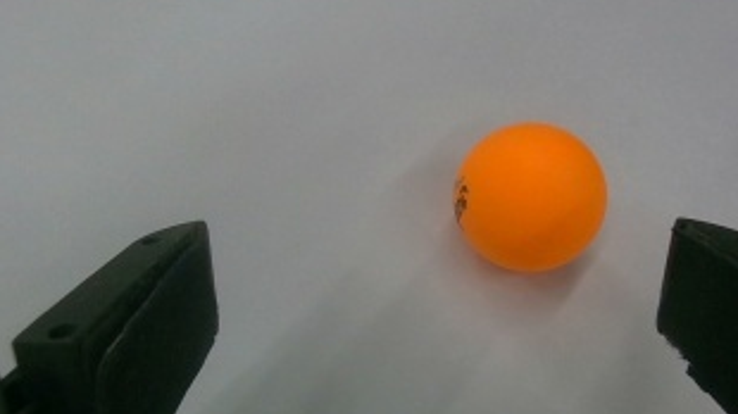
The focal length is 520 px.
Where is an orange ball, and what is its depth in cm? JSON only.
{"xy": [532, 198], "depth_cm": 12.4}
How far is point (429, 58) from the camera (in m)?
0.20
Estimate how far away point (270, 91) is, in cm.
18.1
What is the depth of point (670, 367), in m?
0.14
